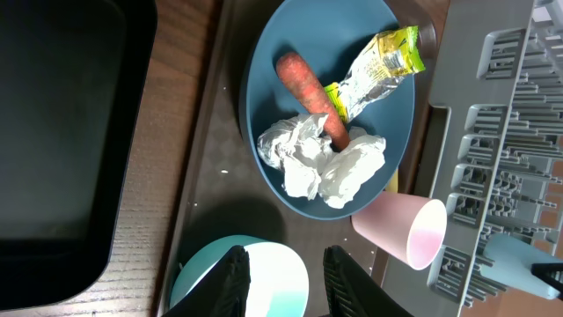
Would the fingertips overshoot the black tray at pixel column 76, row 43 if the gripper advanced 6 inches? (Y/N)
Y.

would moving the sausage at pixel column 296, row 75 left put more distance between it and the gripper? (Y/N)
N.

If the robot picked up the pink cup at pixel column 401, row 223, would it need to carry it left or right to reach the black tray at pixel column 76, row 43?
left

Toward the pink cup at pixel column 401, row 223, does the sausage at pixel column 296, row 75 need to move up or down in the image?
down

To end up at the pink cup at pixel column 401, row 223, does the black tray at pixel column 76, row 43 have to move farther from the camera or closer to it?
farther

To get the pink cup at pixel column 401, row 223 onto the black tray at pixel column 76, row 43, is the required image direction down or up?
up

